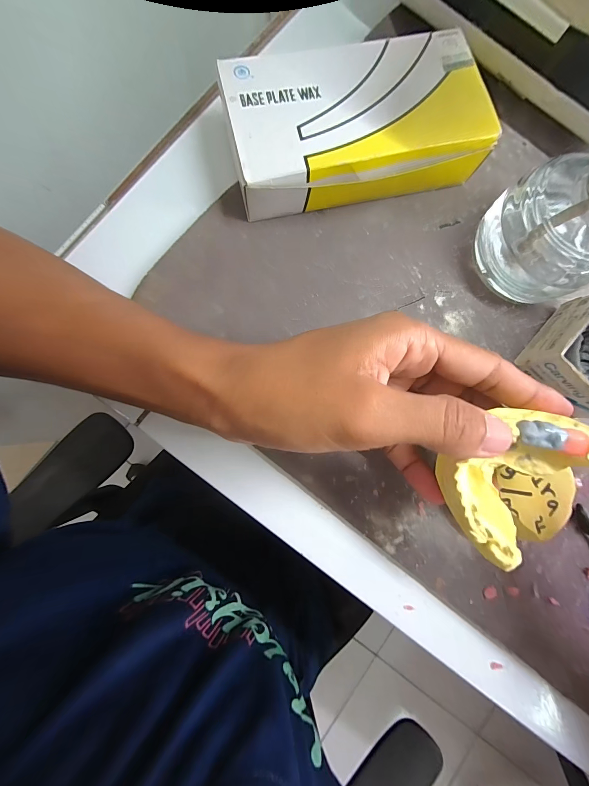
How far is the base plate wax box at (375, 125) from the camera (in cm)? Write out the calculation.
Endpoints: (232, 151), (493, 104)
Real size ≈ 16.3 cm
Apparent size = √((493 - 232)² + (151 - 104)²) = 265 px
Focal length ≈ 290 px
Distance from the camera = focal length · real size / apparent size = 290 · 16.3 / 265 = 17.8 cm
